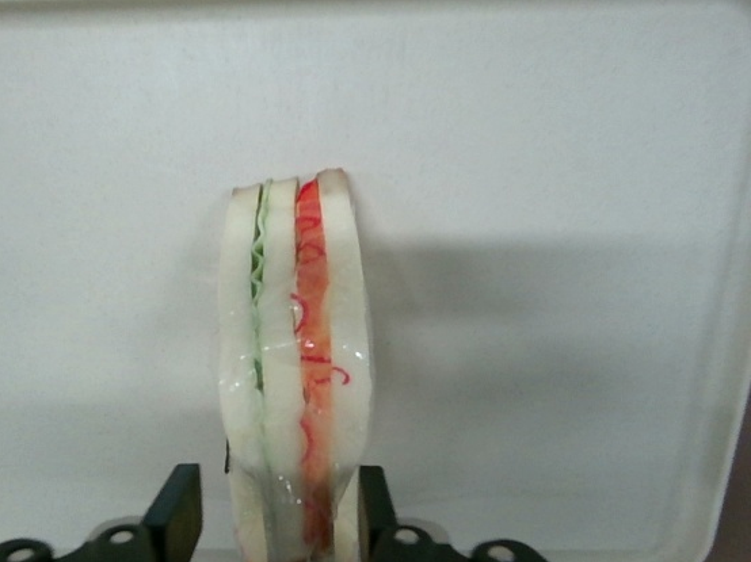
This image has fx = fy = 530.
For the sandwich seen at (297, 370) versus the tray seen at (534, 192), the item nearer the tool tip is the sandwich.
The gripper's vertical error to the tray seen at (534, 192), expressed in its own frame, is 0.095 m up.
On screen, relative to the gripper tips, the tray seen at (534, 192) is higher.
